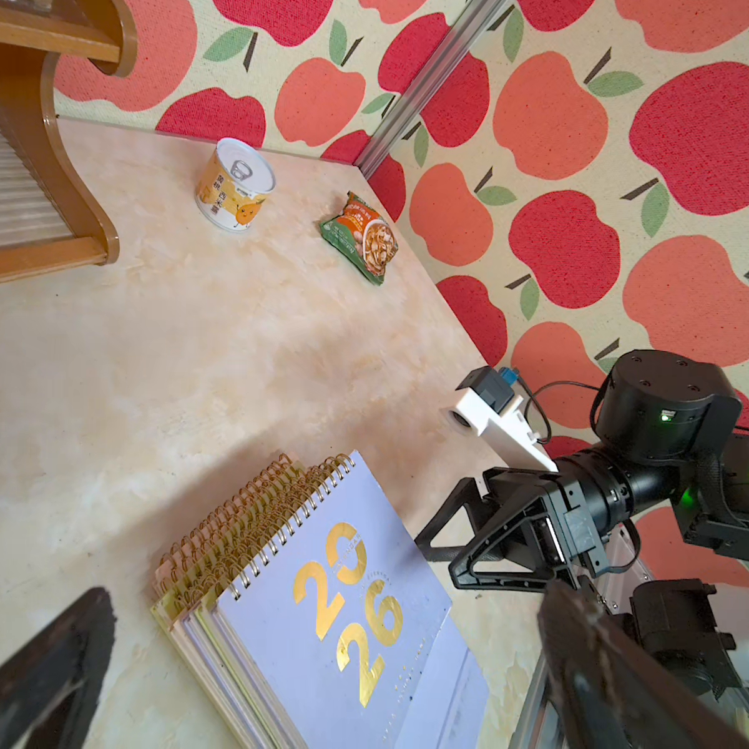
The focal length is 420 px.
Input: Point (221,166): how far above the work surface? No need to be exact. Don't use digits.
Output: Six centimetres.
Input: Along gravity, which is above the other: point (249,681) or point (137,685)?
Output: Point (249,681).
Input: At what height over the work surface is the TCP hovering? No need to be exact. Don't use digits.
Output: Twenty-two centimetres.
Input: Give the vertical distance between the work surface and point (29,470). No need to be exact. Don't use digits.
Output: Zero centimetres.
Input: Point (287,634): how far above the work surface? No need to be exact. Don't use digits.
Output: Six centimetres.
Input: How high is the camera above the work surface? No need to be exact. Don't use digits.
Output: Thirty-one centimetres.
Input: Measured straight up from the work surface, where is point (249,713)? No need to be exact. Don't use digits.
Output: Five centimetres.
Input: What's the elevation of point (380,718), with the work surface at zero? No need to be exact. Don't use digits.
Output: Five centimetres.
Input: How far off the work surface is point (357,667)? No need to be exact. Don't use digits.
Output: Five centimetres.
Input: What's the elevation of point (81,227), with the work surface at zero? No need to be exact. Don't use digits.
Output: Two centimetres.
